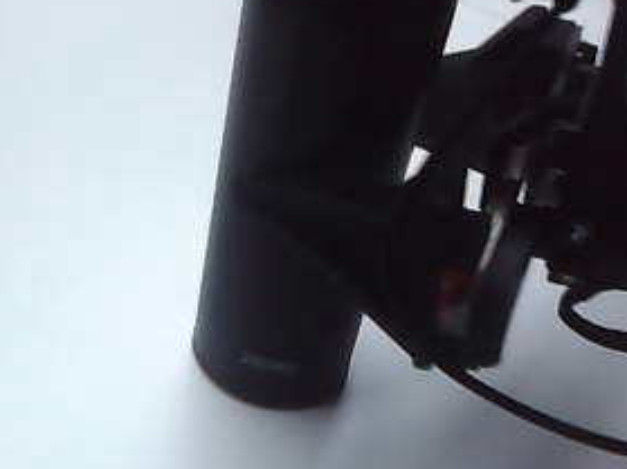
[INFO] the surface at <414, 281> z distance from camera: 31.1 cm.
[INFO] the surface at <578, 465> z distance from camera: 40.2 cm.
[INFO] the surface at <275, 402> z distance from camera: 39.2 cm.
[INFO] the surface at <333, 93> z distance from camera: 30.7 cm.
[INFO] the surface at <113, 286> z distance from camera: 43.1 cm.
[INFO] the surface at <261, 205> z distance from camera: 33.4 cm.
